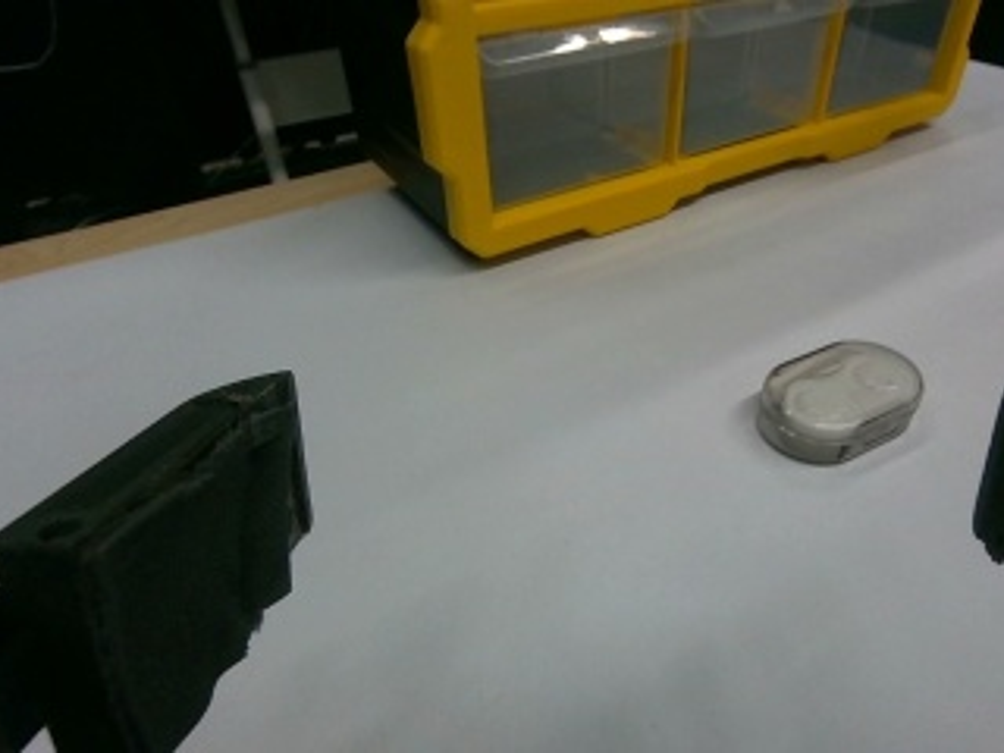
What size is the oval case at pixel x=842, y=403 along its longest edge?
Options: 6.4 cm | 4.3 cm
6.4 cm
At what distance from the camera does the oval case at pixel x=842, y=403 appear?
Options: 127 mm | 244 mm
244 mm
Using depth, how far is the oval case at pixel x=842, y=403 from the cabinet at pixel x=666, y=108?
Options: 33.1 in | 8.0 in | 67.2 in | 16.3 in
8.0 in
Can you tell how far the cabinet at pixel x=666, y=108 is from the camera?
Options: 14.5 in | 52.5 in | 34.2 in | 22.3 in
14.5 in
